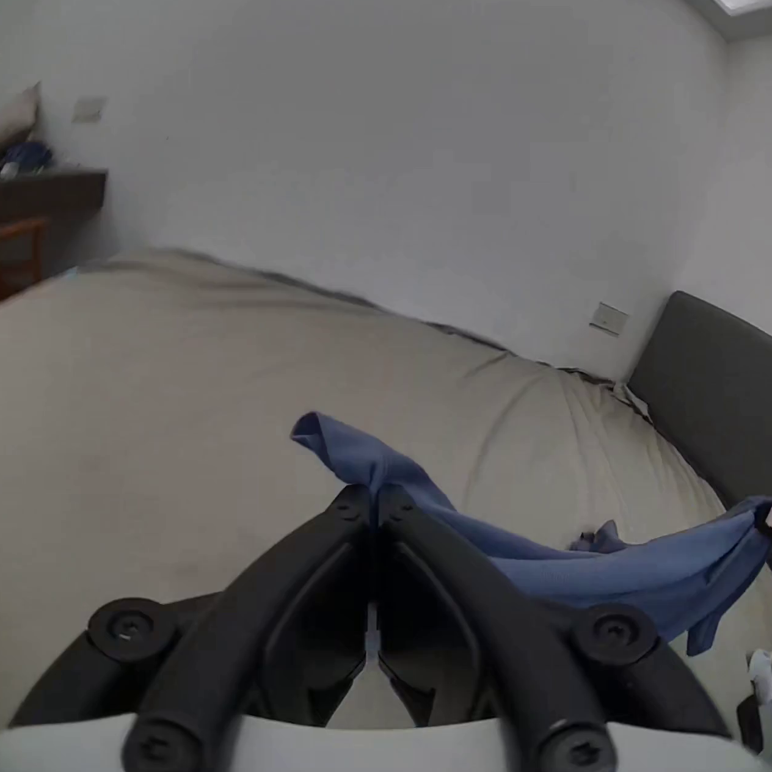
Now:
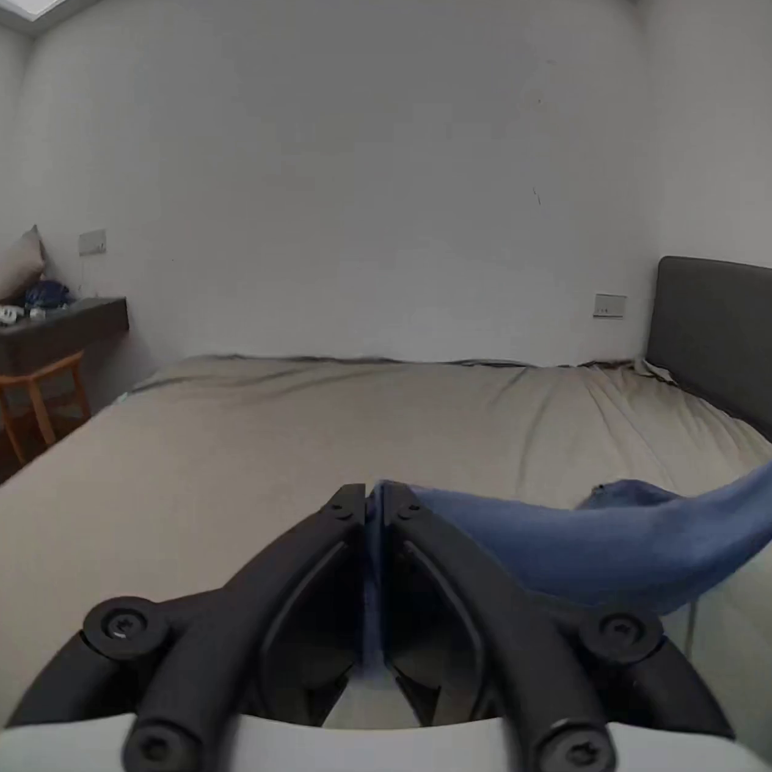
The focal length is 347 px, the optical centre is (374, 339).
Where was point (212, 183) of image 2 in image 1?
[231, 69]
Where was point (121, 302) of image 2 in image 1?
[101, 175]
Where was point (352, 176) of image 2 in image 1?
[383, 98]
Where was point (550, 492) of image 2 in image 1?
[506, 499]
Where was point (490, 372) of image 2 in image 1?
[468, 347]
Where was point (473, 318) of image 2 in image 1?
[467, 285]
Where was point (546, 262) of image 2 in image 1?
[559, 252]
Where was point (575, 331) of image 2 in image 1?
[566, 332]
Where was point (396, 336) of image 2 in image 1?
[380, 279]
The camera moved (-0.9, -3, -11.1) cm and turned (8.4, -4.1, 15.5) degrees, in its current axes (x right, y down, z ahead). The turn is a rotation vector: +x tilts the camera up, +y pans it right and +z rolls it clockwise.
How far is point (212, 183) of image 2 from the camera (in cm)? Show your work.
In image 1: (231, 69)
Lens distortion: too large to triangulate
Estimated depth ≈ 110.9 cm
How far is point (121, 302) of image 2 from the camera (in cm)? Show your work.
In image 1: (101, 175)
Lens distortion: too large to triangulate
Estimated depth ≈ 118.2 cm
